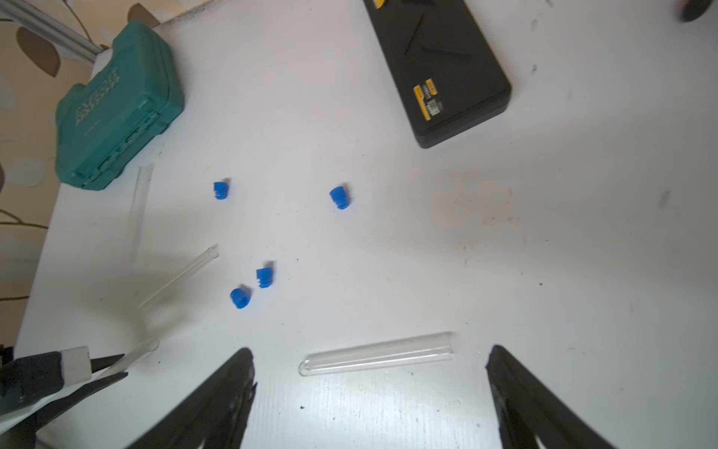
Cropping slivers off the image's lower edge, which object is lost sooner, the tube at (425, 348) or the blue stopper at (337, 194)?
The tube
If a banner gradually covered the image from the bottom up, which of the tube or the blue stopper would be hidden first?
The tube
